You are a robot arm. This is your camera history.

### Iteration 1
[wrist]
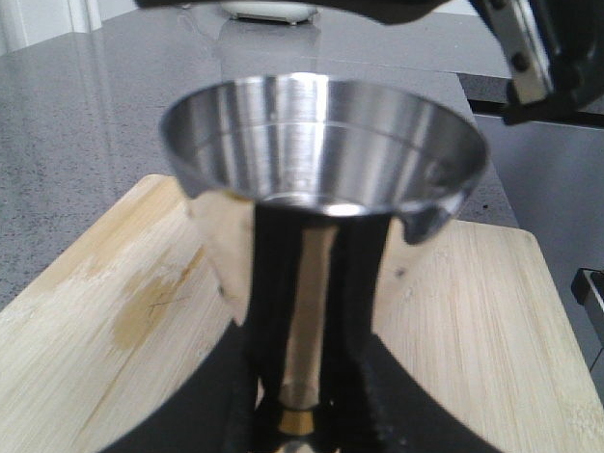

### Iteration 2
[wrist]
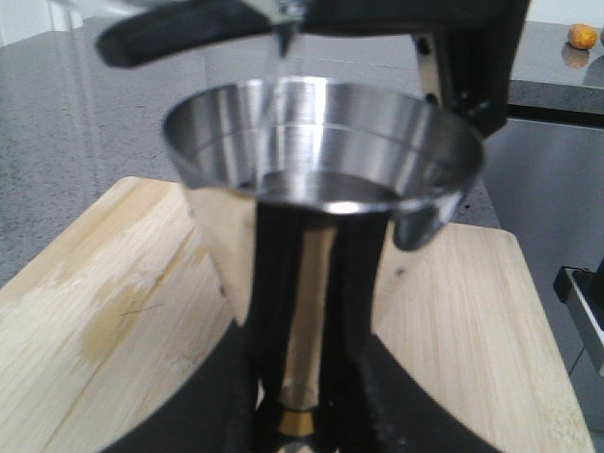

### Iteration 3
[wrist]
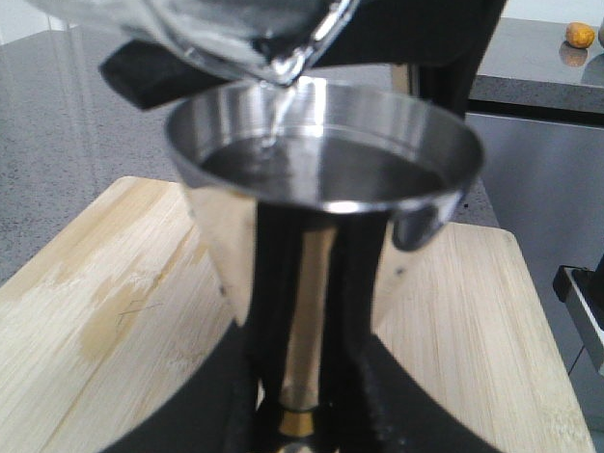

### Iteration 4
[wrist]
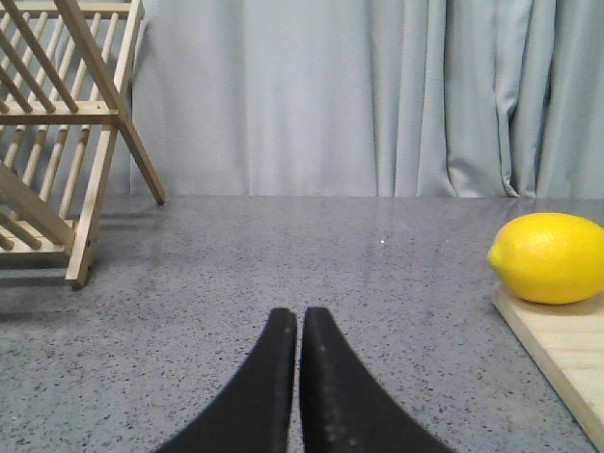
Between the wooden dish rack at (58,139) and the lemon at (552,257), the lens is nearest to the lemon.
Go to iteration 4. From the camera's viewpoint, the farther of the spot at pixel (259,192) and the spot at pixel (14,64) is the spot at pixel (259,192).
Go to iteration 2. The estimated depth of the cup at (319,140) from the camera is 12.6 cm.
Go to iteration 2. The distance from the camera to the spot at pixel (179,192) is 33.5 cm.
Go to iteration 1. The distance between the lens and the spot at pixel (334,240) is 6.9 cm.
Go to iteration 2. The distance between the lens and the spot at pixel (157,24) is 7.3 cm.
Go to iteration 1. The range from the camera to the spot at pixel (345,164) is 14.5 cm.
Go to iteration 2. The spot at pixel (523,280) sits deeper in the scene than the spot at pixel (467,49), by 16.3 cm.
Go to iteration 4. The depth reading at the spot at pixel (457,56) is 65.3 cm.
